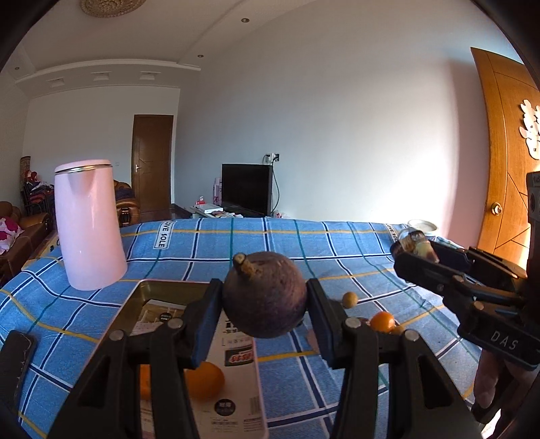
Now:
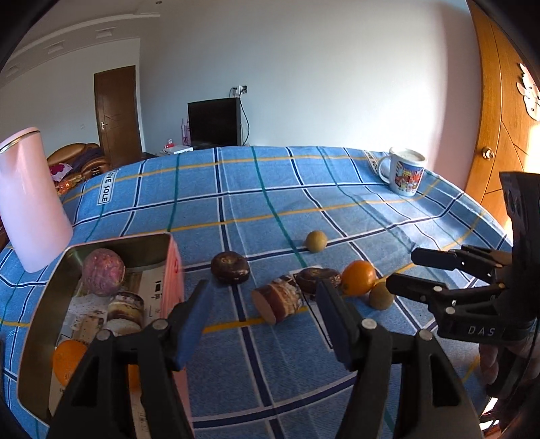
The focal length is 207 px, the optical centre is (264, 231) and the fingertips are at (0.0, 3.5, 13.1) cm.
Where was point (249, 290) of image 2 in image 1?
[302, 332]
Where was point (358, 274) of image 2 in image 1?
[382, 320]
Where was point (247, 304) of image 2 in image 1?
[302, 341]
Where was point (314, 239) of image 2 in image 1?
[348, 298]
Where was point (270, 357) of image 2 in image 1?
[321, 375]
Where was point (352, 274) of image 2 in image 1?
[377, 320]
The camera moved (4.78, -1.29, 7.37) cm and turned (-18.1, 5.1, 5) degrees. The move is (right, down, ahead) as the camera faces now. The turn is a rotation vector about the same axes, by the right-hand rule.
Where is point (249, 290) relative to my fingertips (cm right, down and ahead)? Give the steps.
Same point in image 1: (302, 332)
Lens distortion: too large to triangulate
Depth by eye: about 19.2 cm
Right of the camera: about -1.4 cm
Down from the camera: about 5.7 cm
Offset = (right, down, depth) - fingertips = (-1.4, 5.7, 19.2) - (0.0, 3.5, 13.1) = (-1.4, 2.2, 6.1) cm
Between the fingers? no
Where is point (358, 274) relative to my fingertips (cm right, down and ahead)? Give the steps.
Same point in image 1: (382, 320)
Lens distortion: too large to triangulate
Depth by eye: about 17.4 cm
Right of the camera: about 8.8 cm
Down from the camera: about 4.0 cm
Offset = (right, down, depth) - fingertips = (8.8, 4.0, 17.4) - (0.0, 3.5, 13.1) = (8.8, 0.5, 4.3) cm
Between the fingers? no
